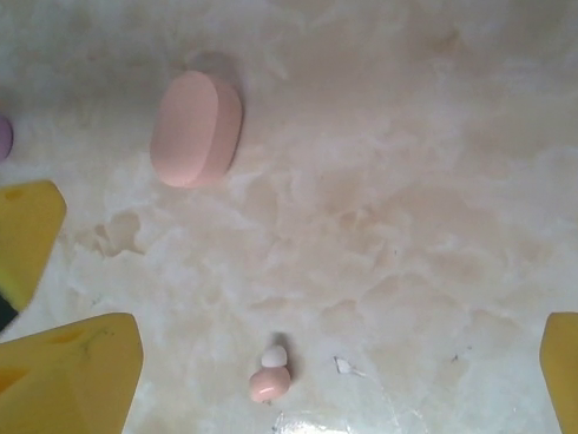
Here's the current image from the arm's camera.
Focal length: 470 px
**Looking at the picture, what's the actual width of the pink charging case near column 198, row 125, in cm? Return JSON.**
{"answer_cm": 4.4}

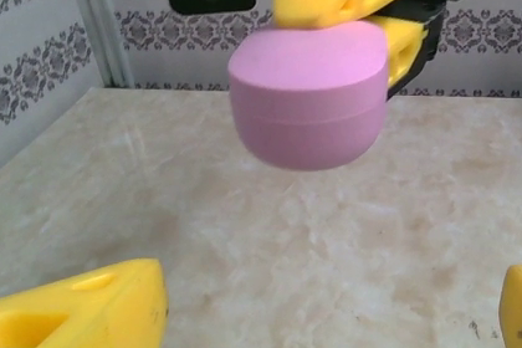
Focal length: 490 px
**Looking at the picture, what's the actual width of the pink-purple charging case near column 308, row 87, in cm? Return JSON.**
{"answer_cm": 3.7}

